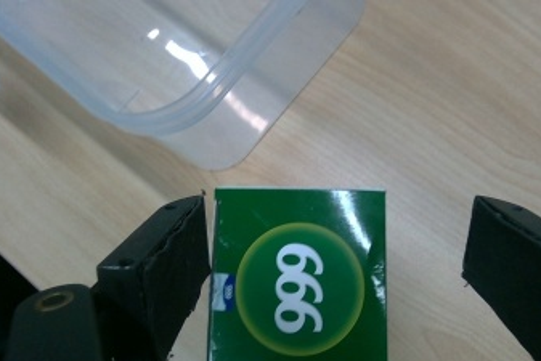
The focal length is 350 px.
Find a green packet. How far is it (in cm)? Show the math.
Location: (297, 332)
Edges: (212, 286), (384, 286)
Apparent span = 384 − 212 = 172 px
Actual span ≈ 7.1 cm
Depth = focal length × actual span ÷ apparent span = 350 × 7.1 ÷ 172 = 14.4 cm
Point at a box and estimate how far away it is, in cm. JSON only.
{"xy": [190, 69], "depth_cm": 24.8}
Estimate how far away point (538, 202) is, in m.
0.22
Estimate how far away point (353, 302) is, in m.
0.14
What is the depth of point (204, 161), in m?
0.23
